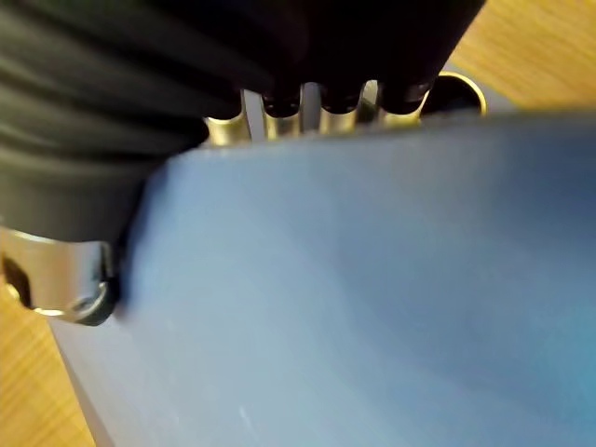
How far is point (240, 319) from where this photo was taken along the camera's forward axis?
8.6cm

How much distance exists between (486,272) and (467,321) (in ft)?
0.041

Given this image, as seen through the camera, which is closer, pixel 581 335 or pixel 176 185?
pixel 581 335

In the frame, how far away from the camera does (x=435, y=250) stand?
0.072 meters

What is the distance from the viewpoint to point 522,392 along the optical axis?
0.061 metres

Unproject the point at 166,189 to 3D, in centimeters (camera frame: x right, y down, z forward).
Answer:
(-3.9, -1.4, 8.7)

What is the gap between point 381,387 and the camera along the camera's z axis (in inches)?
2.58

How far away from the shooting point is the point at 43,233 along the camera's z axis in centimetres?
8.5

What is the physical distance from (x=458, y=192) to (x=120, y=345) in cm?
15.2

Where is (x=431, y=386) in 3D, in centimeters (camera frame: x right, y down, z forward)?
(3.3, 3.6, 6.6)

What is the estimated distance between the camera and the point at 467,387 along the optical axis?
0.220 feet

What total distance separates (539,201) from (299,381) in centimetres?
8.9

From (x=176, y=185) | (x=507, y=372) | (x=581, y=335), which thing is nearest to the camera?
(x=581, y=335)

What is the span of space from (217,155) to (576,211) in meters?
0.088

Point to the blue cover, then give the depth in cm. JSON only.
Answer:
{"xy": [372, 298], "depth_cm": 6.6}

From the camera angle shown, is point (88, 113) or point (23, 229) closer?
point (88, 113)

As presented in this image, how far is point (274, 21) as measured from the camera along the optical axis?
0.045 metres

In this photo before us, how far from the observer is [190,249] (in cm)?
8.8
